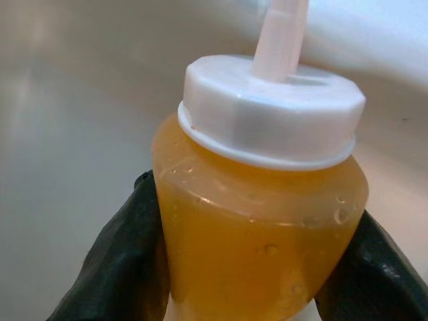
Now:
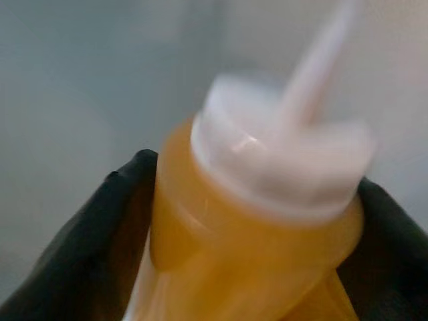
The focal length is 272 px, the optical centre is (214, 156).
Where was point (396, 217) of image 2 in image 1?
on the gripper
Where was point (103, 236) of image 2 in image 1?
on the gripper
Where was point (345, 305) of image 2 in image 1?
out of view
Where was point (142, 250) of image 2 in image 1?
on the gripper
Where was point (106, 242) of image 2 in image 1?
on the gripper
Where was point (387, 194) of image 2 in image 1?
on the gripper
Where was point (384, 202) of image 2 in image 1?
on the gripper
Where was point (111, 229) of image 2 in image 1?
on the gripper
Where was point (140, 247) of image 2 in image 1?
on the gripper
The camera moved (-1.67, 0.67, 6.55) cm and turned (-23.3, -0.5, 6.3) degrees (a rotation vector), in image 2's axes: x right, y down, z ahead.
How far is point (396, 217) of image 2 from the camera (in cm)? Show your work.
Match in image 1: it moves with the camera, so can't triangulate
Depth ≈ 6.8 cm
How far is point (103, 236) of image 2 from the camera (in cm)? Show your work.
Match in image 1: it moves with the camera, so can't triangulate
Depth ≈ 5.8 cm
